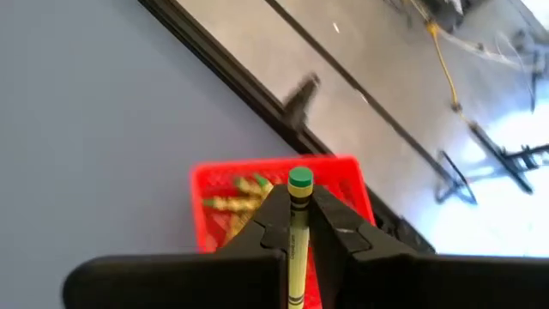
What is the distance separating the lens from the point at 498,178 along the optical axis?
6.812 ft

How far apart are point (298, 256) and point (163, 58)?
0.786 feet

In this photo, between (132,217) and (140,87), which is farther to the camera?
(140,87)

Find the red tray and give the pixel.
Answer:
(206,199)

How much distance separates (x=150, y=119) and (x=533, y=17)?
445.2 centimetres

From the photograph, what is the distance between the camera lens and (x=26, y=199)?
0.188 metres

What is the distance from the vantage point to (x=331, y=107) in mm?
1552

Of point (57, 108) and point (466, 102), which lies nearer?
point (57, 108)

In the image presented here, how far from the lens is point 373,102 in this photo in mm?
1724

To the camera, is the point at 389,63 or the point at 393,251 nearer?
the point at 393,251

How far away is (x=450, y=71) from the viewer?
231.3 cm

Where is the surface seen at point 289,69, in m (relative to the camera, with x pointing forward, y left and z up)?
(1.507, -0.089, 0.446)

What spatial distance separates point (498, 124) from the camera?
7.748ft

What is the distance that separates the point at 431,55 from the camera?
7.399ft

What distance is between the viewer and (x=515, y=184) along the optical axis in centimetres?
216.1

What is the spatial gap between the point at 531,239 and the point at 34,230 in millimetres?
2781

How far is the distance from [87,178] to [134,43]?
5.24 inches

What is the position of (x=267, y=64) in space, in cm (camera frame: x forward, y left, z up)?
(145.1, 3.1, 45.6)
